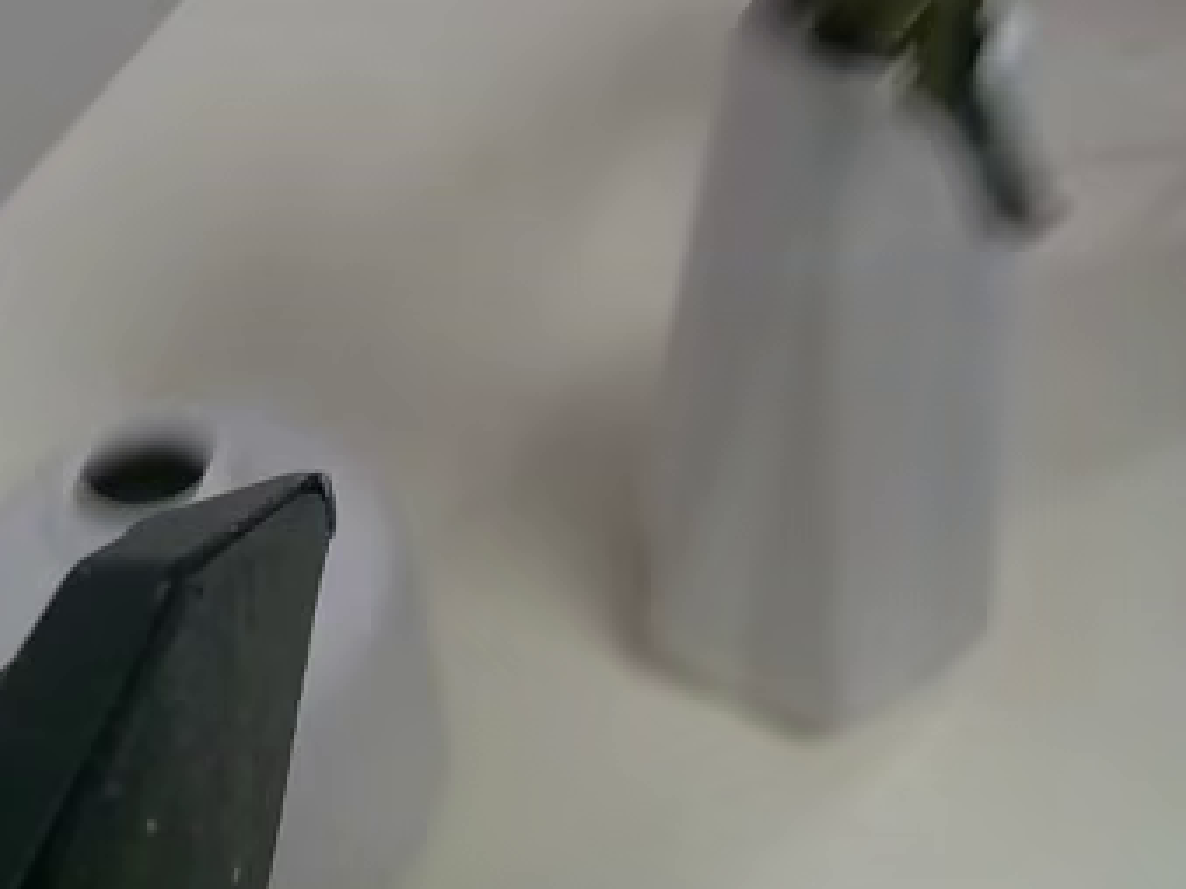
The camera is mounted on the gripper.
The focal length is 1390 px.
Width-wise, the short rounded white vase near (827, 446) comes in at 5.6 centimeters.
